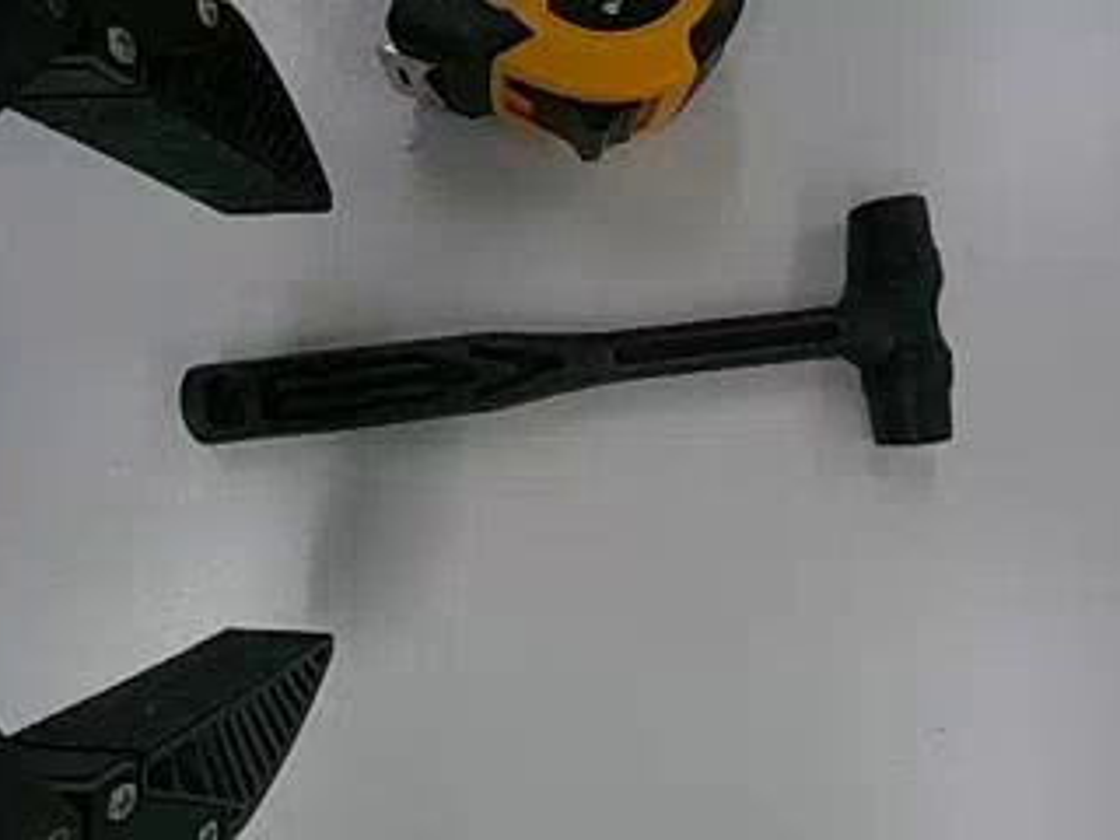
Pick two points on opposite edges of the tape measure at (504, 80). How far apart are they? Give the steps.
Real span ≈ 7.9 cm
Endpoints: (390, 80), (705, 80)
Span in pixels = 705 - 390 = 315 px
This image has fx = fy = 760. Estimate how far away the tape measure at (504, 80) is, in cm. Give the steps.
Depth = focal length × real span / span in pixels = 760 × 7.9 / 315 = 19.1 cm
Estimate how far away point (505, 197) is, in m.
0.213
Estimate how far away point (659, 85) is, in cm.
18.0
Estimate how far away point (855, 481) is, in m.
0.230
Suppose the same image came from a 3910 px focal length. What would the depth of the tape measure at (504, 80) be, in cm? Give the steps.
Depth = focal length × real span / span in pixels = 3910 × 7.9 / 315 = 98.1 cm
